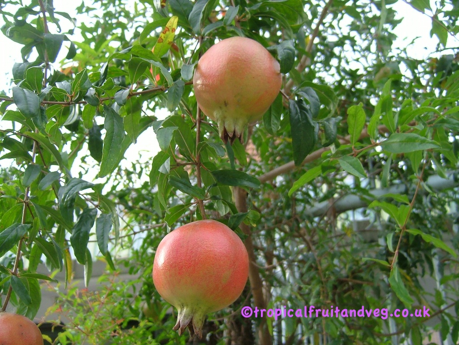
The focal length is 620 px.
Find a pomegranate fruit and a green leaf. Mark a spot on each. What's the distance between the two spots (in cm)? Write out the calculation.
Pomegranate fruit: pixel (199, 271), depth ≈ 47.3 cm
Green leaf: pixel (111, 142), depth ≈ 54.6 cm
Gap in the image plane ≈ 13.0 cm
Depth gap = 54.6 − 47.3 = 7.3 cm
Total distance = √(gap in the image plane² + depth gap²) = √(13.0² + 7.3²) = 14.9 cm
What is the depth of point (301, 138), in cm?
55.6
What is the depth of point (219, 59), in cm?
50.1
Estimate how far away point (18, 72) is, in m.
0.689
